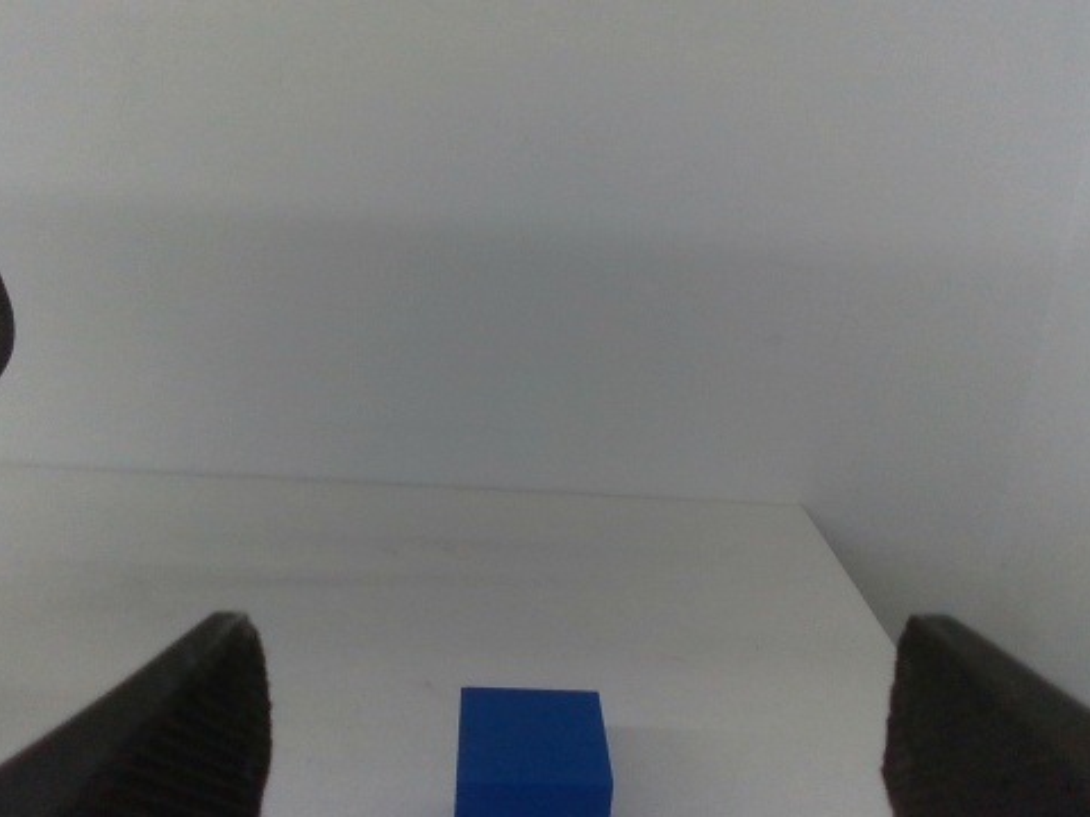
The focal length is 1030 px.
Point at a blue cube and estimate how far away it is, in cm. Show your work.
Location: (534, 763)
Opposite edges: (459, 752), (607, 752)
Apparent span = 607 - 459 = 148 px
True span: about 4.9 cm
Distance from the camera = focal length * true span / apparent span = 1030 * 4.9 / 148 = 34.1 cm
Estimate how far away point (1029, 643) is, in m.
0.656
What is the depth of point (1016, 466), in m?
0.680
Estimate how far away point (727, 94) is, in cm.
60.1
